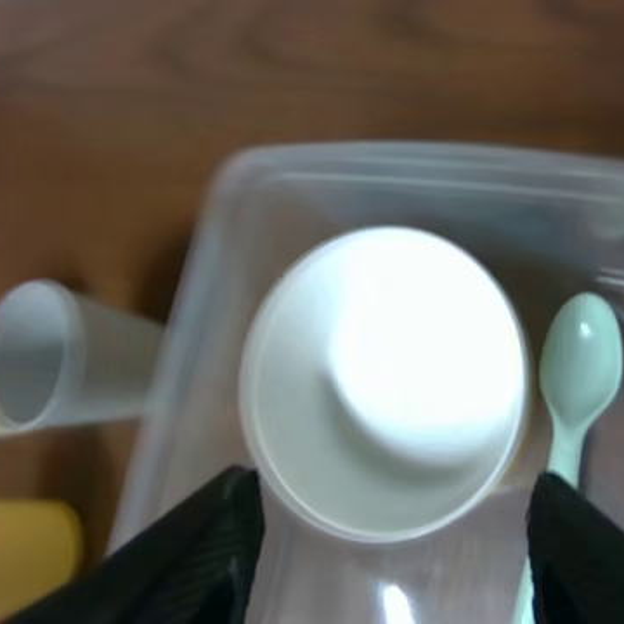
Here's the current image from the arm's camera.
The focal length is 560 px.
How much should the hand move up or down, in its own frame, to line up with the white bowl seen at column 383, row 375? 6.3 centimetres down
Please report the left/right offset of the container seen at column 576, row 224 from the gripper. 5.4 centimetres right
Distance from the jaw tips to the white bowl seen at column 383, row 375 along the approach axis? 15.0 centimetres
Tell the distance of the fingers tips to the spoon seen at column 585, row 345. 15.9 centimetres
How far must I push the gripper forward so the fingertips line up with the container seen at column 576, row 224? 8.8 centimetres
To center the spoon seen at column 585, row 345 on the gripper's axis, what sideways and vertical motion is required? 8.0 centimetres right and 3.8 centimetres down
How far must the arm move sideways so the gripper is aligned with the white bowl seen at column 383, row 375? 0.3 centimetres left
